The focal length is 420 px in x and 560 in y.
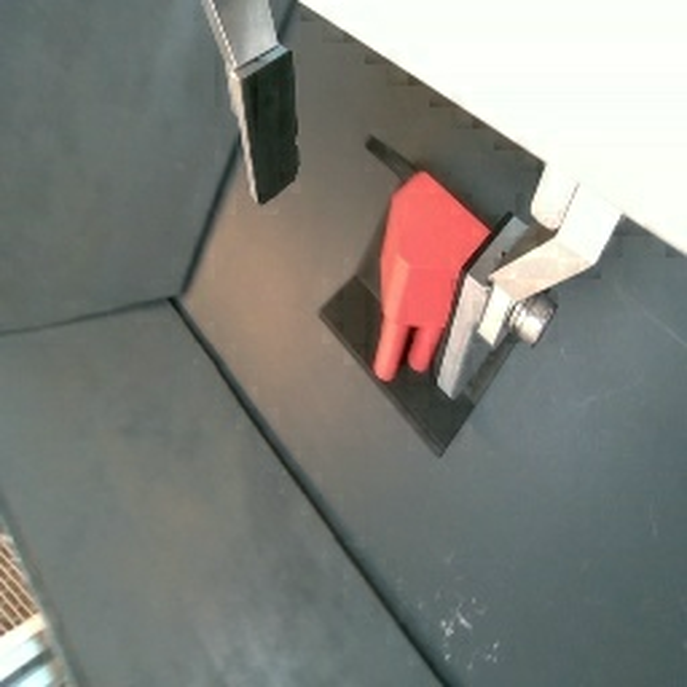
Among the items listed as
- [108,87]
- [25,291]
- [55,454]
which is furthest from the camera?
[25,291]

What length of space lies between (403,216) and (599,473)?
18.2 cm

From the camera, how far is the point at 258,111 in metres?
0.142

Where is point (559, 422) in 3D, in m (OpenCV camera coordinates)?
(0.149, 0.040, 0.277)

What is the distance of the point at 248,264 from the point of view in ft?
1.308

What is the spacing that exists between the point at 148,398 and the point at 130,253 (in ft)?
0.363

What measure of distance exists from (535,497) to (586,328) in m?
0.093

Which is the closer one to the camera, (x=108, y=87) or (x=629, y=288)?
(x=629, y=288)

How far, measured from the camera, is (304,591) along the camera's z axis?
347mm

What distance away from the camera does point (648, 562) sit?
0.850ft

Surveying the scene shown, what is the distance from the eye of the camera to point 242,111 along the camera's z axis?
5.52 inches

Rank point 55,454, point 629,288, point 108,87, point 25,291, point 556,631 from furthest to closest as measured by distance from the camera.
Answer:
point 25,291, point 55,454, point 108,87, point 556,631, point 629,288

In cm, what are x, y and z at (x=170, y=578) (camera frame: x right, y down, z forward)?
(-13.9, 14.8, 35.0)

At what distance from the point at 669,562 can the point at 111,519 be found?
16.43 inches

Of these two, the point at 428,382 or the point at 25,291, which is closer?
the point at 428,382

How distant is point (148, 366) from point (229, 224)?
13.6cm

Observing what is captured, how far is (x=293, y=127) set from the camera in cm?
15.7

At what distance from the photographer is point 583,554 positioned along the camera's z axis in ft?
0.907

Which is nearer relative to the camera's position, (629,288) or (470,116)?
(629,288)

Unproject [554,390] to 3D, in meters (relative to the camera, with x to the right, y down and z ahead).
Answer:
(0.146, 0.023, 0.277)

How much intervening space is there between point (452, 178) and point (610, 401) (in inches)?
5.97

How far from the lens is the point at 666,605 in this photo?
0.841 feet

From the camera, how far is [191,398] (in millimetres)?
409
